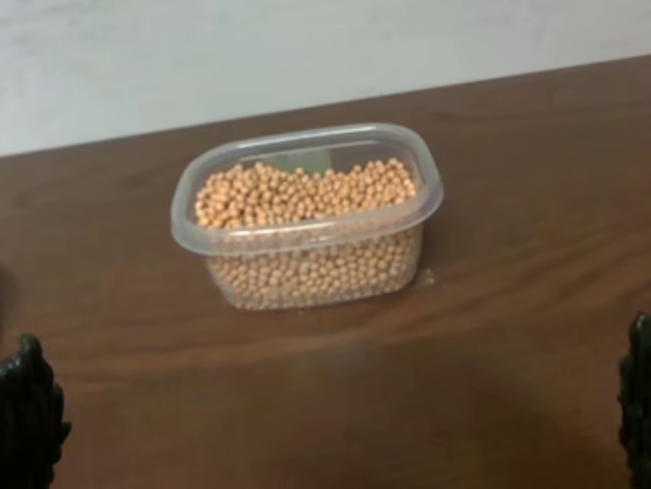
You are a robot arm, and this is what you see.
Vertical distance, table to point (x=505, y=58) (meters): 0.020
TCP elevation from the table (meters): 0.166
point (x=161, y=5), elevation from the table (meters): 0.130
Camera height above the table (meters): 0.244
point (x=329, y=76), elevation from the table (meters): 0.032
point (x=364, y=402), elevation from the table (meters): 0.000
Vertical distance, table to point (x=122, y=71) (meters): 0.072
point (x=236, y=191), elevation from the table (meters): 0.064
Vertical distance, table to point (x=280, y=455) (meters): 0.000
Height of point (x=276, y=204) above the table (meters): 0.058
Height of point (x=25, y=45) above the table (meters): 0.114
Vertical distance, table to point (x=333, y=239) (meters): 0.064
